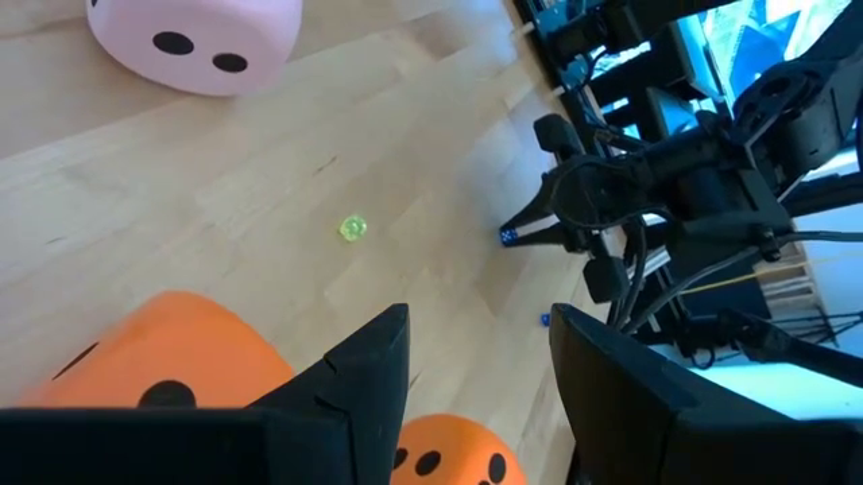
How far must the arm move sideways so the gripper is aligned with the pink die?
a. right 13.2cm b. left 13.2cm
b. left 13.2cm
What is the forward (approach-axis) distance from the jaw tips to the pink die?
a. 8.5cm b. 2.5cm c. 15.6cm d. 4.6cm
c. 15.6cm
